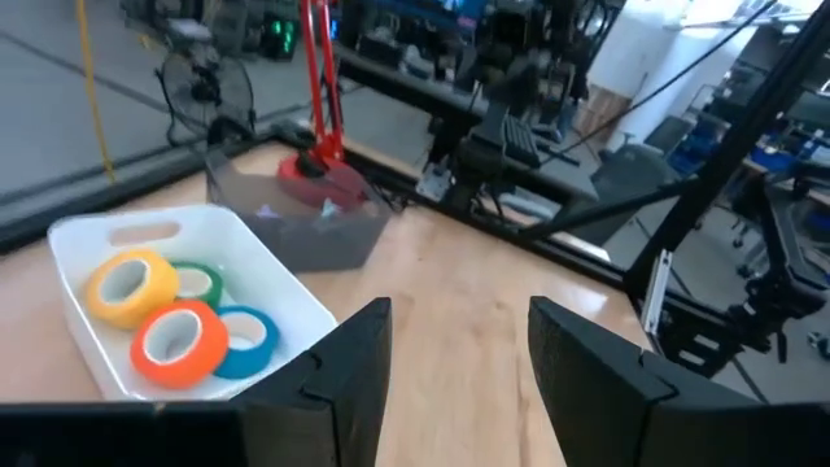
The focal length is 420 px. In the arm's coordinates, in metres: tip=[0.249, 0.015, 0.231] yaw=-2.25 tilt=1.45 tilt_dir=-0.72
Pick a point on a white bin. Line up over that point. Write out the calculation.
White bin: at (78, 234)
Going straight down, the gripper lands: below the image
Error right in the image ≈ -0.226 m
Error up in the image ≈ 0.192 m
Image right, in the arm's axes = (cos(yaw), sin(yaw)) = (cos(-2.25), sin(-2.25)) = (-0.628, -0.778)
Image up, in the arm's axes = (-sin(yaw), cos(yaw)) = (0.778, -0.628)
Move = error right * image right + error up * image up = -0.226 * (-0.628, -0.778) + 0.192 * (0.778, -0.628) = (0.291, 0.055) m
Goal = tip + move = (0.249, 0.015) + (0.291, 0.055) = (0.540, 0.070) m
Length of the move = sqrt(0.291^2 + 0.055^2) = 0.296 m
Already lined up (within 0.02 m)? 0.296 >= 0.02, so no
